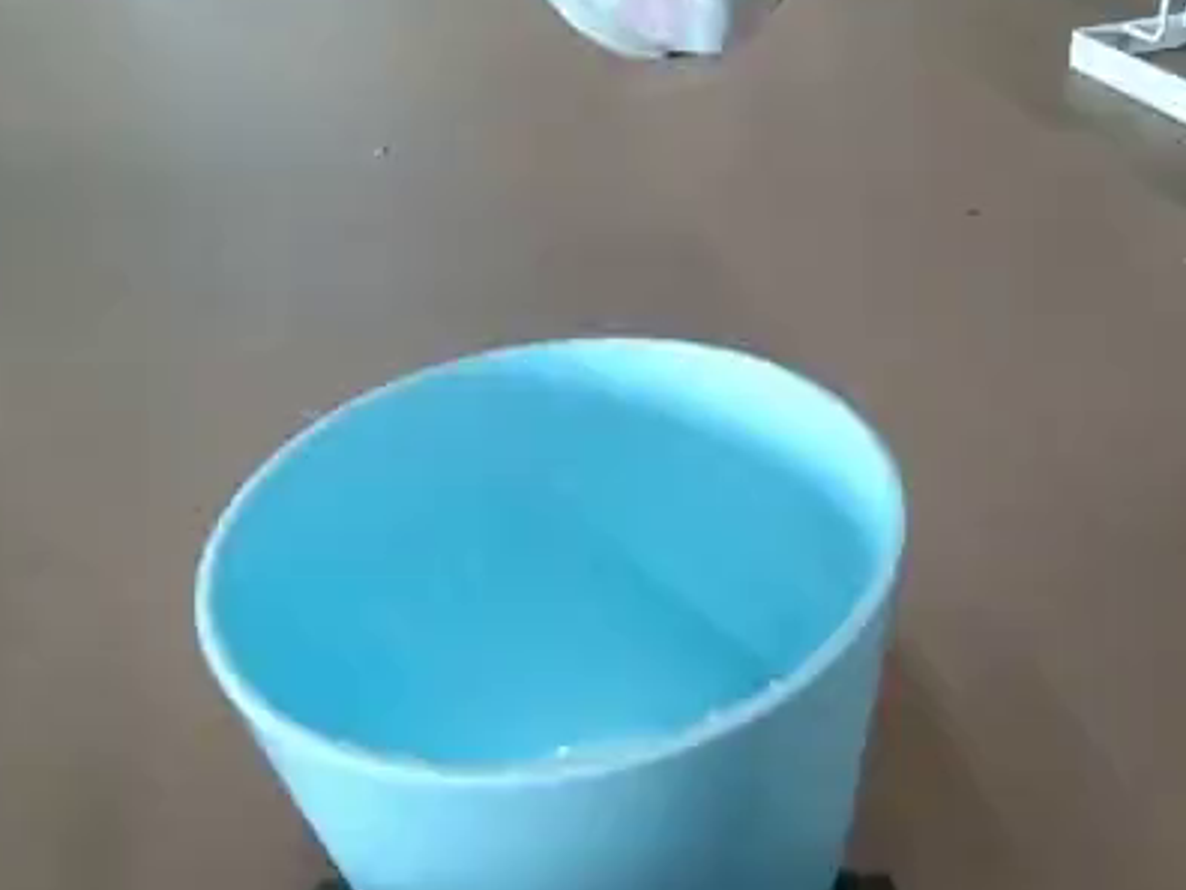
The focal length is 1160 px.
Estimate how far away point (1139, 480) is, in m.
0.260
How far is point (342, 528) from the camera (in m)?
0.147
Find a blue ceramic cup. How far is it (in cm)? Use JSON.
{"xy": [543, 612], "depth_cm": 17.2}
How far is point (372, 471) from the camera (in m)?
0.149
